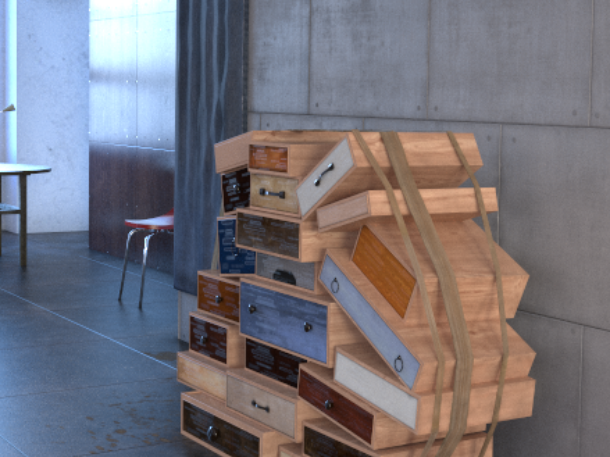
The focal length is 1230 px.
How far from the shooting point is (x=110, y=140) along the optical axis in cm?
1115

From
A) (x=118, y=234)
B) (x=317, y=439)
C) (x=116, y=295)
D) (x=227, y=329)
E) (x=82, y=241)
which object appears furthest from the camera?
(x=82, y=241)

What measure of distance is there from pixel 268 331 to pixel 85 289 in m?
4.73

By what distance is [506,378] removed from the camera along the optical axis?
4.06 m

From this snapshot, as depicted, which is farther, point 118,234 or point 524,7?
point 118,234

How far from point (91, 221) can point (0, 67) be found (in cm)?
240

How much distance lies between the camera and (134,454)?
16.4 ft

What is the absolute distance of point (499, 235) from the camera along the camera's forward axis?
15.3ft

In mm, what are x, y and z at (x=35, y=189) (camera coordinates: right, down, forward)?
(-2675, -399, 12948)

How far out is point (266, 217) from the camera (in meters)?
4.61

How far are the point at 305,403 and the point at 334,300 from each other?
420mm

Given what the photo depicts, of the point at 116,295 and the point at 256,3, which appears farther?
the point at 116,295

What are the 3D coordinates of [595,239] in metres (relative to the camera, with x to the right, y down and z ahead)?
(1.00, 0.04, 4.17)

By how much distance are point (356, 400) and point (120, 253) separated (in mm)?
7088

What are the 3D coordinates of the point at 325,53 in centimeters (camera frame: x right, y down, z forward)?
(10, -81, 576)

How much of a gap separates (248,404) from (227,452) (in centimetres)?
22

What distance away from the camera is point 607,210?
411 centimetres

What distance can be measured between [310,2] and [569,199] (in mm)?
2068

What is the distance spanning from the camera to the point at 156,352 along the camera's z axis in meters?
6.98

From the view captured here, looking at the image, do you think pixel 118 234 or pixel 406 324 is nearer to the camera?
pixel 406 324

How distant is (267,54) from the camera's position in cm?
627

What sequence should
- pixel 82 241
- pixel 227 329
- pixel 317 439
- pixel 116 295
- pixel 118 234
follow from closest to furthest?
1. pixel 317 439
2. pixel 227 329
3. pixel 116 295
4. pixel 118 234
5. pixel 82 241

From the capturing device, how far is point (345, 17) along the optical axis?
5.59m
